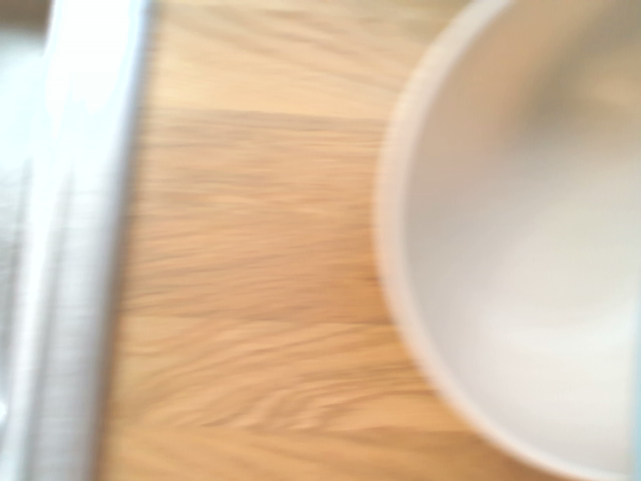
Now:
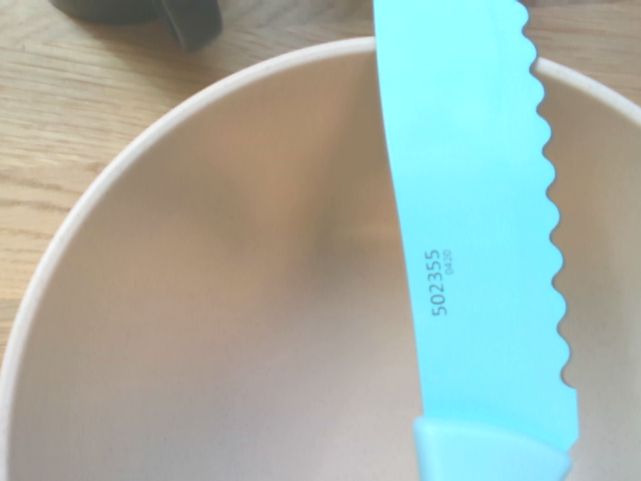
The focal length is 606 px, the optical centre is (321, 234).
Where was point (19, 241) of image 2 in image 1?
[305, 73]
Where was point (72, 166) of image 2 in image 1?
[348, 20]
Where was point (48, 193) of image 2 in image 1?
[329, 39]
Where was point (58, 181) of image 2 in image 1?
[337, 30]
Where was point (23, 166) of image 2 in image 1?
[311, 14]
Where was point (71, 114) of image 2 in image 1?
out of view
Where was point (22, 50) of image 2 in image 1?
out of view
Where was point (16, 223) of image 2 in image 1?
[303, 59]
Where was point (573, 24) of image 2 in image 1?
out of view
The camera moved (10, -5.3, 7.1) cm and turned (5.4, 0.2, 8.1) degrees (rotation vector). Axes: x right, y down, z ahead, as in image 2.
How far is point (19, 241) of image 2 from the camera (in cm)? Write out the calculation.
In image 1: (305, 73)
Lens distortion: small
With the camera's turn undone = (305, 73) rotated by (-5.4, -0.2, -8.1) degrees = (285, 137)
Shift in x = 285 − 19 = 266 px
Pixels from centre = 285 − 321 = -36 px
Depth = (focal length × move right − pixels from centre × move ahead) / shift = (606 × 10 − (-36) × 7.1) / 266 = (6060 − (-255.6)) / 266 = 6315.6 / 266 = 23.7 cm
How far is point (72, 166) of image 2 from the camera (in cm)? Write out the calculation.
In image 1: (348, 20)
Lens distortion: small
With the camera's turn undone = (348, 20) rotated by (-5.4, -0.2, -8.1) degrees = (320, 81)
Shift in x = 320 − 72 = 248 px
Pixels from centre = 320 − 321 = -1 px
Depth = (focal length × move right − pixels from centre × move ahead) / shift = (606 × 10 − (-1) × 7.1) / 248 = (6060 − (-7.1)) / 248 = 6067.1 / 248 = 24.5 cm
